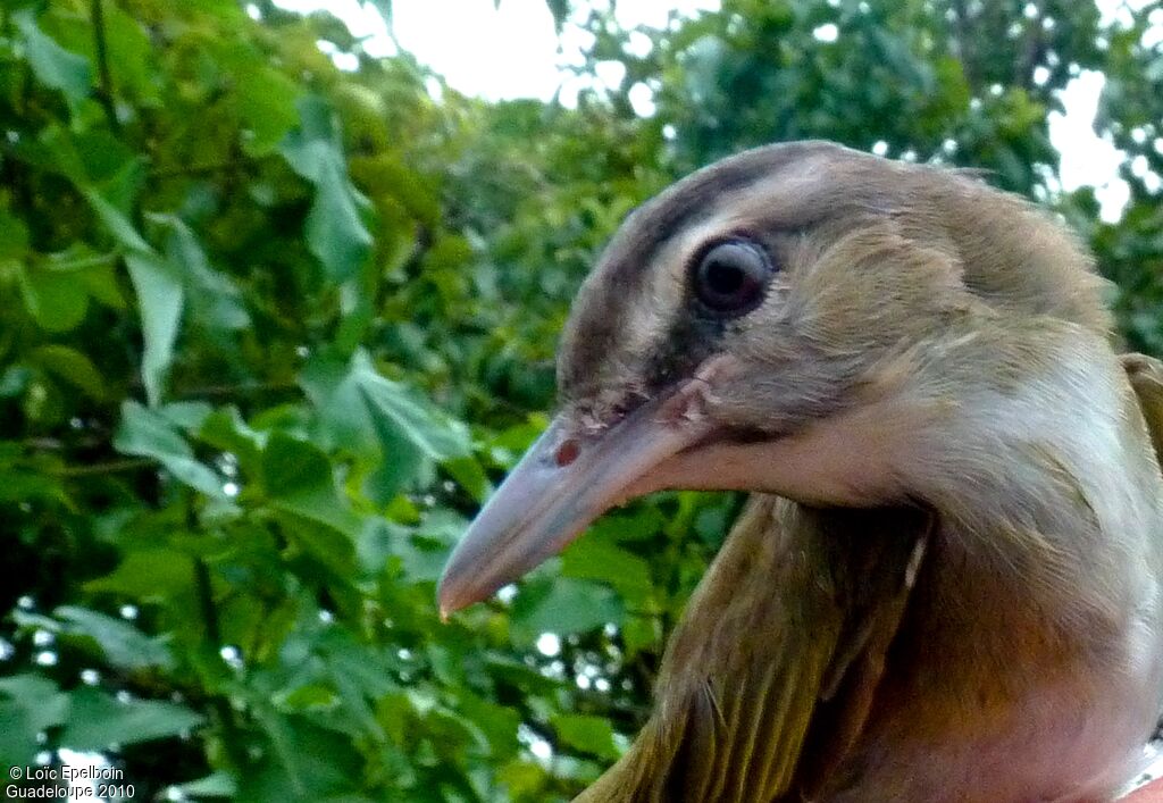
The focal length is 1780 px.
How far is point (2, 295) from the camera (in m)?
0.933
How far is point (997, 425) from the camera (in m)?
0.731
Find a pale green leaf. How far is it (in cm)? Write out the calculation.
Pixel: (156, 318)
Endpoints: (153, 256), (159, 403)
Apparent span = √((159 − 153)² + (403 − 256)²) = 147 px
Physical span ≈ 7.0 cm
Distance from the camera = focal length × physical span ÷ apparent span = 1780 × 7.0 ÷ 147 = 84.8 cm
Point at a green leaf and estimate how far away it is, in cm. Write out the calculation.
Pixel: (331, 191)
Endpoints: (304, 98), (349, 277)
Apparent span = √((349 − 304)² + (277 − 98)²) = 185 px
Physical span ≈ 9.7 cm
Distance from the camera = focal length × physical span ÷ apparent span = 1780 × 9.7 ÷ 185 = 93.3 cm
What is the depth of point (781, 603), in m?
0.813
